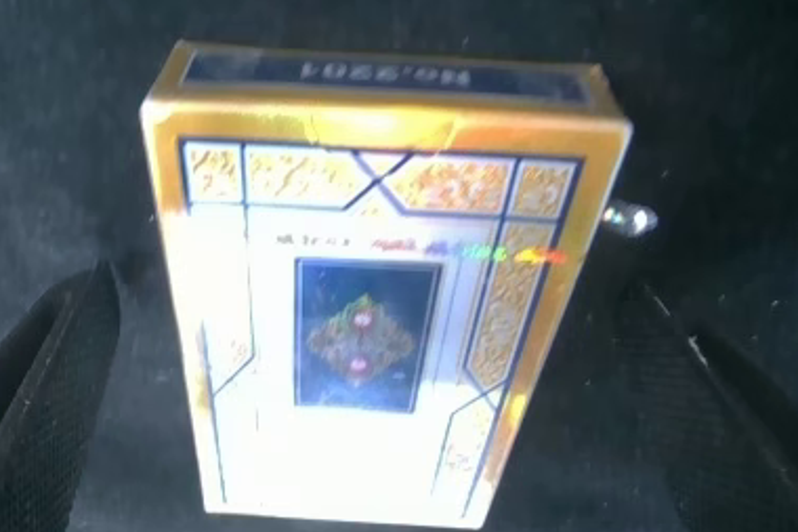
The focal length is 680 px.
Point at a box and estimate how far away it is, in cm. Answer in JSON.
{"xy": [385, 181], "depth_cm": 9.2}
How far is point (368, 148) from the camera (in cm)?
8.9
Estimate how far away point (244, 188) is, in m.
0.095
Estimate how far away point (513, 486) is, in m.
0.166
